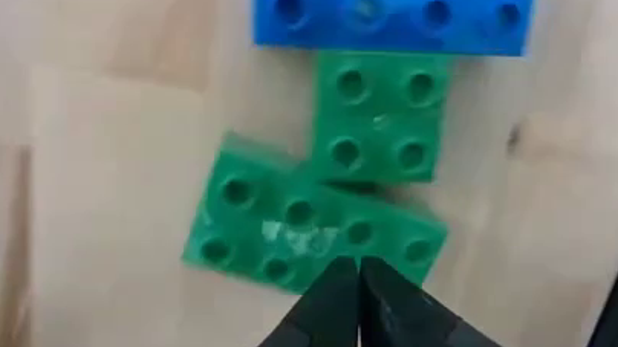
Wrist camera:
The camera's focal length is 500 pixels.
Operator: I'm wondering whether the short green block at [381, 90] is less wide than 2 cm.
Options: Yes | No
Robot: No
